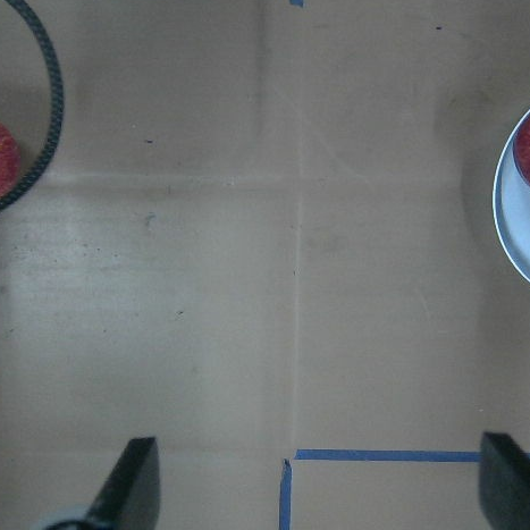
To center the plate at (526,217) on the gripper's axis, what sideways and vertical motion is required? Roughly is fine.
18 cm to the right, 6 cm up

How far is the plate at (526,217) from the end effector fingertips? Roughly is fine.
32 cm

